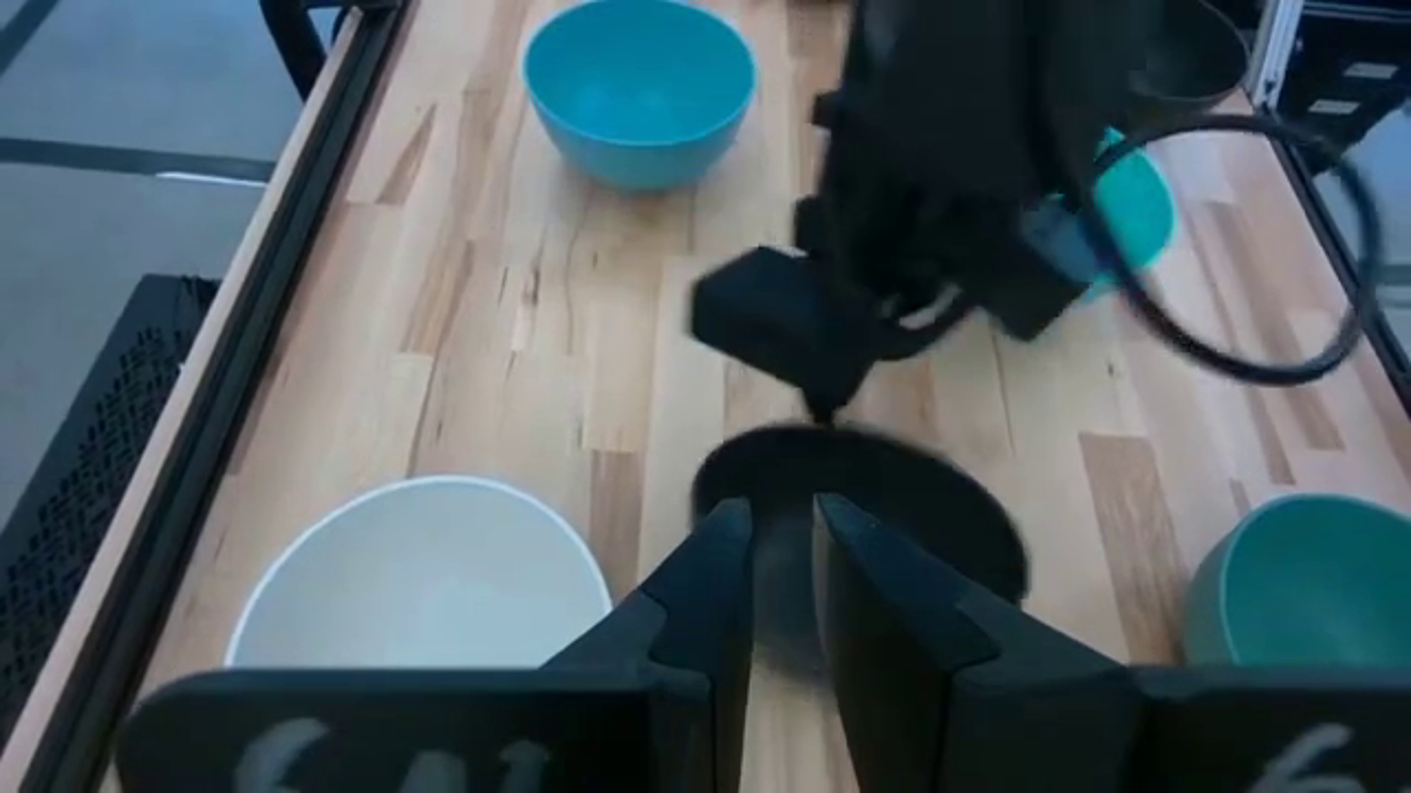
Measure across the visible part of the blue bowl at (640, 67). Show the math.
Physical size ≈ 14.4 cm
Opposite edges: (530, 94), (750, 94)
Size in the image = 750 - 530 = 220 px
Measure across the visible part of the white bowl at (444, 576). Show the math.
Physical size ≈ 13.7 cm
Opposite edges: (267, 571), (600, 571)
Size in the image = 600 - 267 = 333 px
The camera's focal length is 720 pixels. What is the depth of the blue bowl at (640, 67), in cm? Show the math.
Depth = focal length × physical size / size in the image = 720 × 14.4 / 220 = 47.1 cm
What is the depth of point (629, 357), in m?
0.44
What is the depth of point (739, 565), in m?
0.08
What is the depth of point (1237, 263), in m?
0.52
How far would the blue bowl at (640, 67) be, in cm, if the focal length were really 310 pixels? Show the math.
Depth = focal length × physical size / size in the image = 310 × 14.4 / 220 = 20.3 cm
